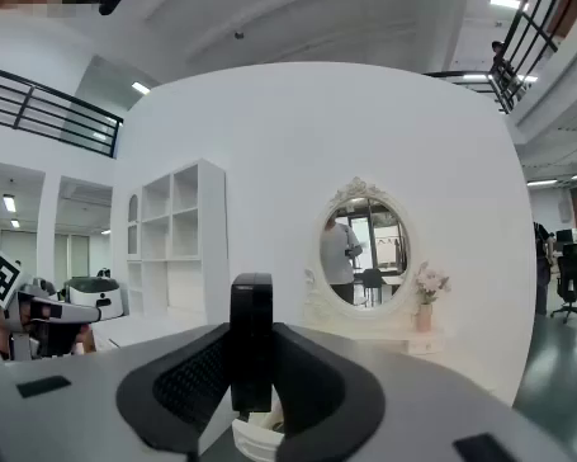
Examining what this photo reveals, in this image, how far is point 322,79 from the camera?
1.134 meters

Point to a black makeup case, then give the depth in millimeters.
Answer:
[252,320], 91 millimeters

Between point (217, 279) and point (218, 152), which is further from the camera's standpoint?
point (218, 152)

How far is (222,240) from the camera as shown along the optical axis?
3.987 ft

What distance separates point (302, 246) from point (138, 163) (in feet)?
7.027

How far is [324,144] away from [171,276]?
1.555 m

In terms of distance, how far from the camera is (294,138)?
115.7 centimetres

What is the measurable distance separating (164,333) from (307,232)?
113.9cm

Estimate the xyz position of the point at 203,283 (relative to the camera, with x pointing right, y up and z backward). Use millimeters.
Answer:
(-477, -303, -1001)

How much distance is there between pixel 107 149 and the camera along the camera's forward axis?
6.864ft

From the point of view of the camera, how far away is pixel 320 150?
109.8cm

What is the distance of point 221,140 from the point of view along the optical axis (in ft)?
4.459

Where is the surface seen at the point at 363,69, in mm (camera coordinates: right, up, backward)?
(535, 1057, -1051)

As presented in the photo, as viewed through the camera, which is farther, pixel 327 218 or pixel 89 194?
pixel 89 194

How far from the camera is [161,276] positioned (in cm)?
140.3

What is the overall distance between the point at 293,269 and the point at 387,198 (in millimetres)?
622

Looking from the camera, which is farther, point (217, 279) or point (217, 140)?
point (217, 140)

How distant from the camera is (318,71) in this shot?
1149 millimetres
